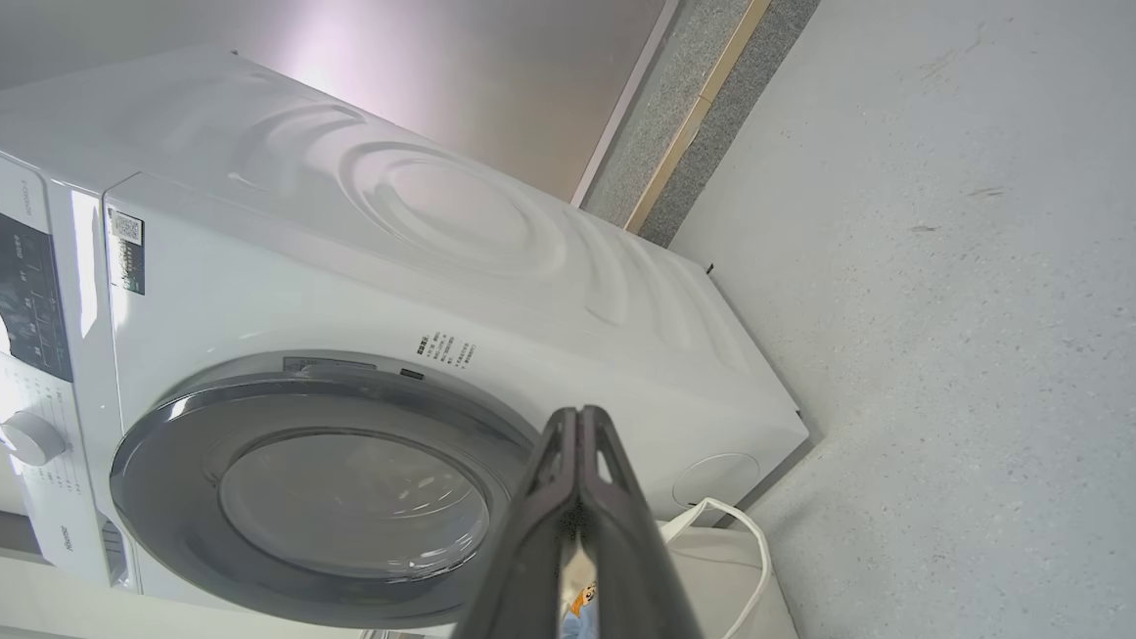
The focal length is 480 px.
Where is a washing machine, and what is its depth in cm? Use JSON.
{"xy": [297, 314], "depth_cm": 40.7}
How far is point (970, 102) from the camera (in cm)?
54.9
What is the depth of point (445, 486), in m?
0.603
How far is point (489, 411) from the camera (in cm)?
45.8
